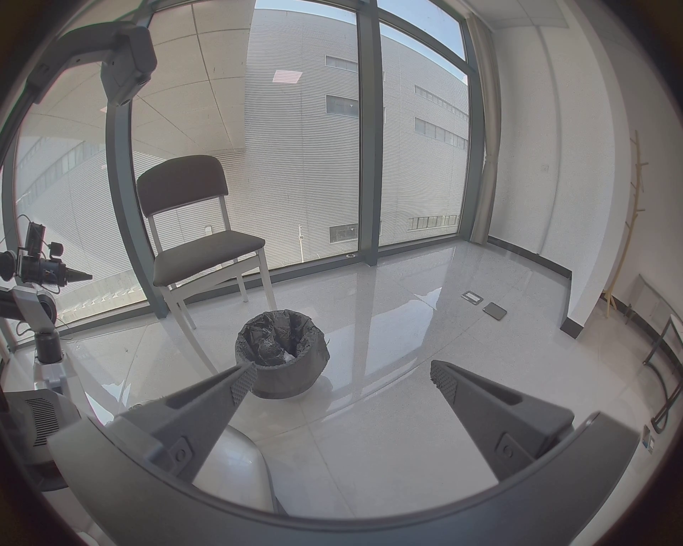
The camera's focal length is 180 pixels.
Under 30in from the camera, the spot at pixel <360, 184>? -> no
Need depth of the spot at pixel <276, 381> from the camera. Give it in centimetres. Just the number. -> 39.8
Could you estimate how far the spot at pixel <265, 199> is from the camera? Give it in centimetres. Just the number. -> 100.9
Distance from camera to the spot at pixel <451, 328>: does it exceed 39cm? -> yes
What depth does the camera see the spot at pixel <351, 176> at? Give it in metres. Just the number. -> 1.190
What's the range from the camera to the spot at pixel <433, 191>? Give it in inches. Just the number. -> 62.2
